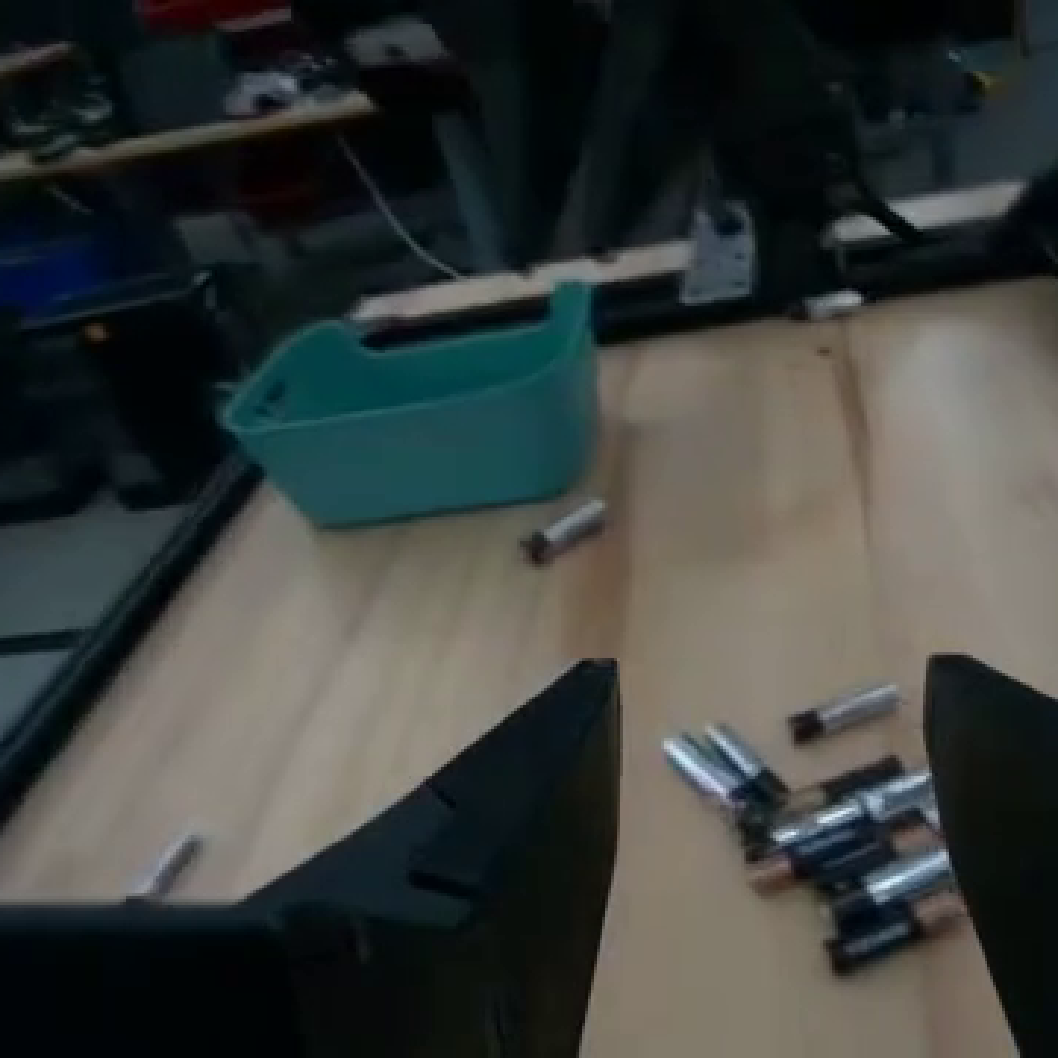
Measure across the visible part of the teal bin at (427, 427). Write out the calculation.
Real size ≈ 19.5 cm
Opposite edges: (239, 440), (596, 385)
Size in the image = √((596 - 239)² + (440 - 385)²) = 361 px
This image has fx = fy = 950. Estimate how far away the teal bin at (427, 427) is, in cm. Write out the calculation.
Depth = focal length × real size / size in the image = 950 × 19.5 / 361 = 51.3 cm
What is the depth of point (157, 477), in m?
2.420
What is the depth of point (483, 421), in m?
0.495
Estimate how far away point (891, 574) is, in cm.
42.7
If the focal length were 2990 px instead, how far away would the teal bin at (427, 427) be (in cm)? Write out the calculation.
Depth = focal length × real size / size in the image = 2990 × 19.5 / 361 = 161.5 cm
